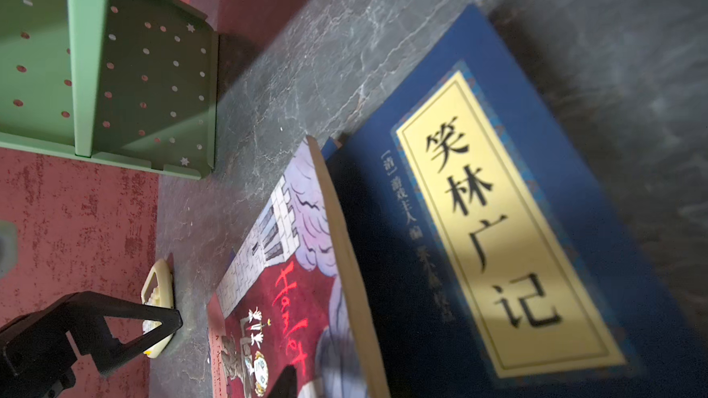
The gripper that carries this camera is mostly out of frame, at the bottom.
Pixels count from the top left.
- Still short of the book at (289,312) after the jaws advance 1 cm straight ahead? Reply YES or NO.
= YES
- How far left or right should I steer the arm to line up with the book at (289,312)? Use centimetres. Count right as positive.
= -2.3
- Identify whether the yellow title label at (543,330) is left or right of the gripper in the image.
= right
